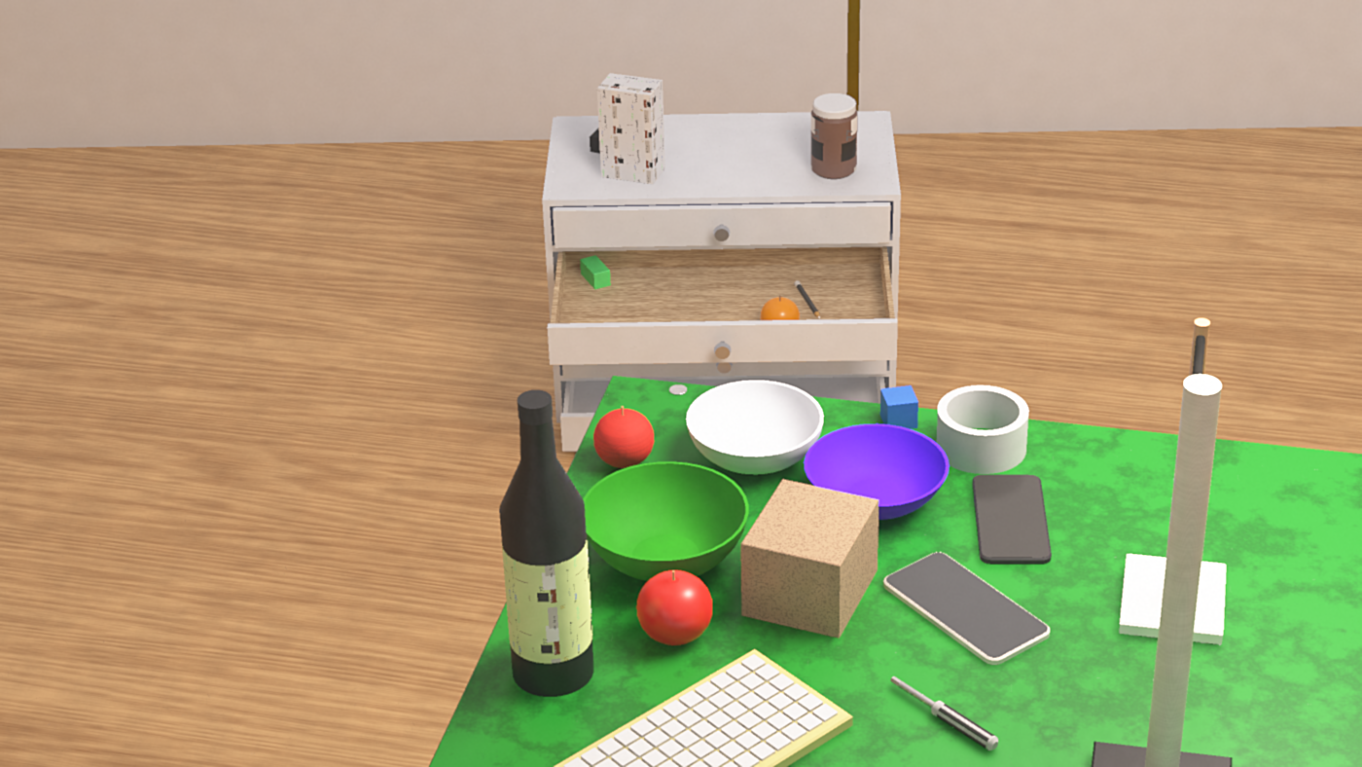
What's the spatial distance between the bowl near (664, 518) and the phone near (967, 608)?
[1] 0.53 m
[2] 0.33 m
-> 2
Can you tell how far the surface at (354, 583) is from the camera?
[1] 5.82 m
[2] 3.92 m
-> 2
Please report the distance between the lens and the surface at (587, 635).
[1] 0.55 m
[2] 1.10 m
[3] 2.23 m
[4] 4.50 m
-> 3
Is the surface at (719, 380) farther from the camera than the bowl near (664, 518), or is it the other way around?
[1] the bowl near (664, 518)
[2] the surface at (719, 380)
-> 2
I'm wondering how far the surface at (1166, 708) is from the surface at (1205, 425).
[1] 0.61 m
[2] 0.29 m
-> 2
